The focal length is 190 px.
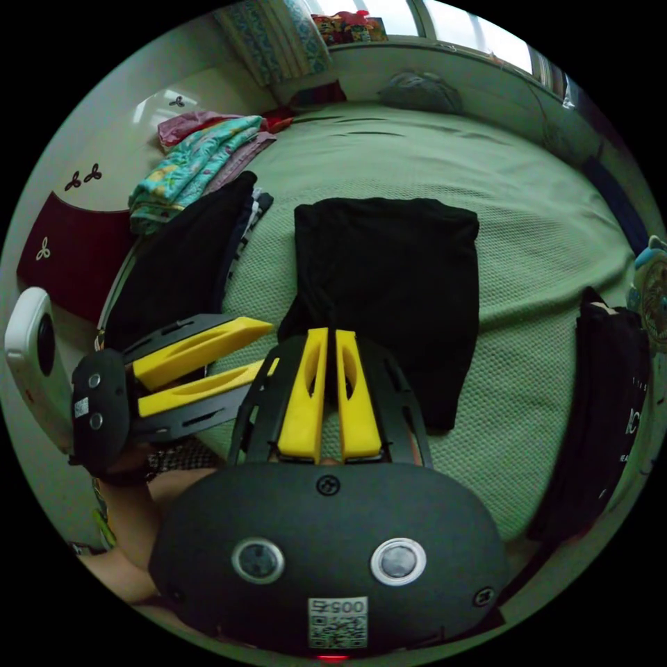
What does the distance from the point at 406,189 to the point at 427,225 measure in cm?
14.7

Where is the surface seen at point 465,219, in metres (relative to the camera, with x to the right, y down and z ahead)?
(0.223, -0.203, 0.251)

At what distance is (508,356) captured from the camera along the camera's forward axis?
8.52 inches

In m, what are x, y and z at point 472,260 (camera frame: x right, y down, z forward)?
(0.209, -0.118, 0.239)

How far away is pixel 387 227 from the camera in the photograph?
0.285 metres

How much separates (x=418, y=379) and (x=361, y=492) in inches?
8.49

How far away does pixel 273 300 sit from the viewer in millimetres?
315

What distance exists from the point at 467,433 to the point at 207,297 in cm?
47.3

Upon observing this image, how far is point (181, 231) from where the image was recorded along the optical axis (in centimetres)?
30.8

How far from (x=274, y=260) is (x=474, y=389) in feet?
1.289

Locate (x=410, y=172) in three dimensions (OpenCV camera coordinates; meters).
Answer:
(0.182, -0.399, 0.348)

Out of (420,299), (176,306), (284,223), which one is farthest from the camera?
(284,223)

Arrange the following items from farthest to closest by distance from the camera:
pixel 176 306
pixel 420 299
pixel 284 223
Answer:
pixel 284 223, pixel 176 306, pixel 420 299

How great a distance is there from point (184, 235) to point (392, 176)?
0.485 metres

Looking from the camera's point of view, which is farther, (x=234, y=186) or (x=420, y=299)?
(x=234, y=186)

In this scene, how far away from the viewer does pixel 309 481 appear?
1.85 inches

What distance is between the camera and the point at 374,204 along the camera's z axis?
30.0 centimetres

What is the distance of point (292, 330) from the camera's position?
10.97 inches

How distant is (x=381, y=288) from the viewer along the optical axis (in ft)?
0.872

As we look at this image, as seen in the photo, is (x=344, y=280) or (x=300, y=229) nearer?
(x=344, y=280)

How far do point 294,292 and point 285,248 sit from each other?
103mm

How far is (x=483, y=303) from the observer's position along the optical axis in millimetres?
245

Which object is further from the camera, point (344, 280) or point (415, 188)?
point (415, 188)
